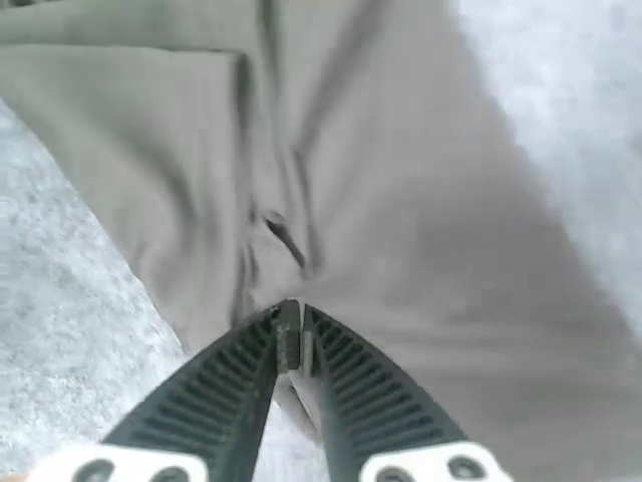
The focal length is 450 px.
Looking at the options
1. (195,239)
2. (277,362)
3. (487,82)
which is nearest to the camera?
(277,362)

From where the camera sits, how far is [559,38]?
15.7 cm

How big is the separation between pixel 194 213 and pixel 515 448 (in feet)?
0.649

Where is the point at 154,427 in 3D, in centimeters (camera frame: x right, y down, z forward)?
(-3.2, 3.4, 8.2)

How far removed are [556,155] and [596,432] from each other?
15.0 centimetres

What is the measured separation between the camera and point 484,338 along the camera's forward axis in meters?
0.207

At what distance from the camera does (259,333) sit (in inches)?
4.63

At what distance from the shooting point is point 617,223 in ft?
0.609

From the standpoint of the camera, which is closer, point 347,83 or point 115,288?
point 347,83

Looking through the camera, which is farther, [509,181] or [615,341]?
[615,341]

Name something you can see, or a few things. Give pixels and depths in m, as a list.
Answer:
- olive shirt (401, 201): 0.182 m

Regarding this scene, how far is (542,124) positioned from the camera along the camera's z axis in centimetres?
17.0

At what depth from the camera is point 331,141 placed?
0.175 meters

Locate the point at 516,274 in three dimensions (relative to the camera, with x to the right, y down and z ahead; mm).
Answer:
(80, 14, 195)

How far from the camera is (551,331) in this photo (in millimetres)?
207

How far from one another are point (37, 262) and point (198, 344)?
0.248ft

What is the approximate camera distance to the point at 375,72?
0.164 metres

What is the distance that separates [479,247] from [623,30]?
3.60 inches
